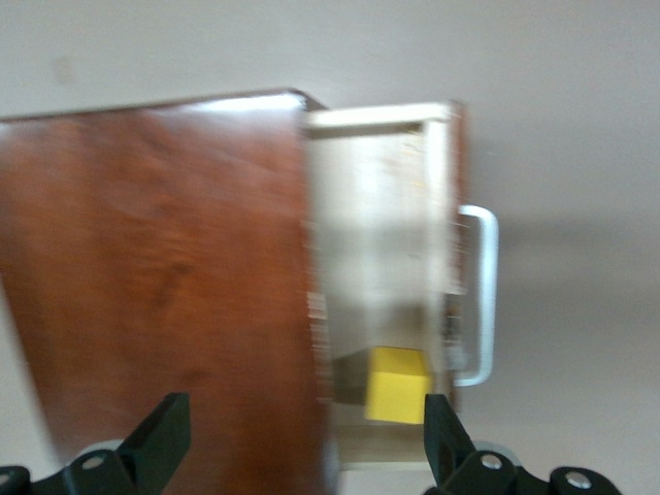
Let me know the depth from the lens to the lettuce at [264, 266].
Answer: I don't see the lettuce anywhere in the frame.
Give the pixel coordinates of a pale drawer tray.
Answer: [382, 228]
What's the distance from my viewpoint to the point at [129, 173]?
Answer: 28.4cm
